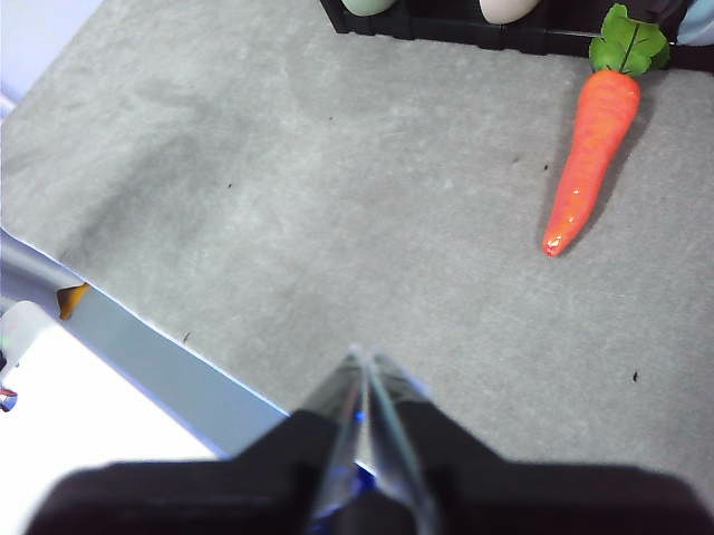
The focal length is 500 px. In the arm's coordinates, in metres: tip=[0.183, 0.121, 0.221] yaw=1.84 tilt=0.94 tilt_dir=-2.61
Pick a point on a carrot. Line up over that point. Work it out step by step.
Carrot: pixel (630, 45)
Spot straight below the gripper: (478, 476)
Gap right in the image ~ 0.142 m
Gap up in the image ~ 0.266 m
Image right, in the arm's axes = (cos(yaw), sin(yaw)) = (cos(1.84), sin(1.84)) = (-0.266, 0.964)
Image up, in the arm's axes = (-sin(yaw), cos(yaw)) = (-0.964, -0.266)
Move = gap right * image right + gap up * image up = 0.142 * (-0.266, 0.964) + 0.266 * (-0.964, -0.266) = (-0.294, 0.066) m
Goal = tip + move = (0.183, 0.121) + (-0.294, 0.066) = (-0.111, 0.187) m
Distance to move = sqrt((-0.294)**2 + 0.066**2) = 0.301 m
Lined up already (within 0.02 m)? 0.301 >= 0.02, so no
